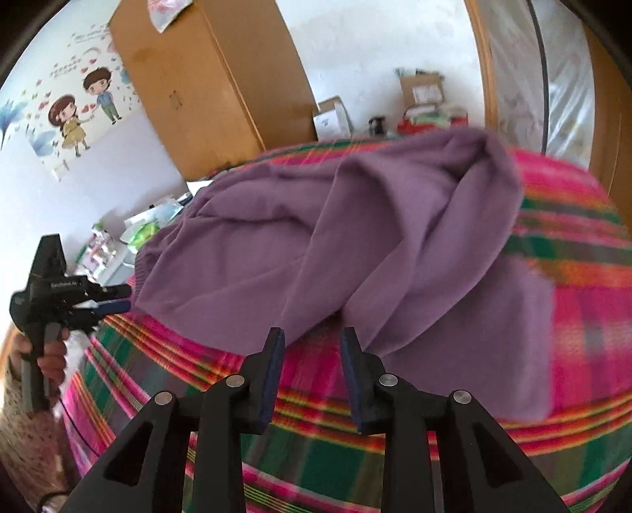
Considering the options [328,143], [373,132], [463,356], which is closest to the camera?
[463,356]

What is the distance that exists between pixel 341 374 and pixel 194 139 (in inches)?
55.03

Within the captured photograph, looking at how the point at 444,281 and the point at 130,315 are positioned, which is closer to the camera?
the point at 444,281

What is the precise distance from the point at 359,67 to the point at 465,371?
1408mm

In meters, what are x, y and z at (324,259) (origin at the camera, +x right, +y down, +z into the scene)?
(0.007, -0.008, 0.161)

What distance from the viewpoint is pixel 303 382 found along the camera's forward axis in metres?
0.159

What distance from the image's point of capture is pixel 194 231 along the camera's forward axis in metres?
0.273

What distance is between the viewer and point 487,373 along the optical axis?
11.5 centimetres

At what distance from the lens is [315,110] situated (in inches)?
48.21

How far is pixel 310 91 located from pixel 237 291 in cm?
142.9

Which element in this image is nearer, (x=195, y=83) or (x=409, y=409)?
(x=409, y=409)

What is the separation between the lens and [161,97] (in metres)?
0.888

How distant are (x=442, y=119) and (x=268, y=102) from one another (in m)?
0.778

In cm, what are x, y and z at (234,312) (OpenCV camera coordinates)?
(-6.9, 3.5, 19.8)

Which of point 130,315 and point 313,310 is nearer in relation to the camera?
point 313,310

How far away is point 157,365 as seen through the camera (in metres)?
0.208

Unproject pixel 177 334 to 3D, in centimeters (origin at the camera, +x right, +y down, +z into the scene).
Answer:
(-14.7, 6.8, 22.7)

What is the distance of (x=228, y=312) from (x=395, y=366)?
14.1 centimetres

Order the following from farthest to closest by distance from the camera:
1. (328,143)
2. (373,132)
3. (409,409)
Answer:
1. (373,132)
2. (328,143)
3. (409,409)

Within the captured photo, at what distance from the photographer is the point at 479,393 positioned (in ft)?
0.360

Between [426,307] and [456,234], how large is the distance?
52 mm

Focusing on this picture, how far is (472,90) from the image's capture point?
0.748m

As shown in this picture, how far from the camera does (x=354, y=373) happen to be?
8.2cm
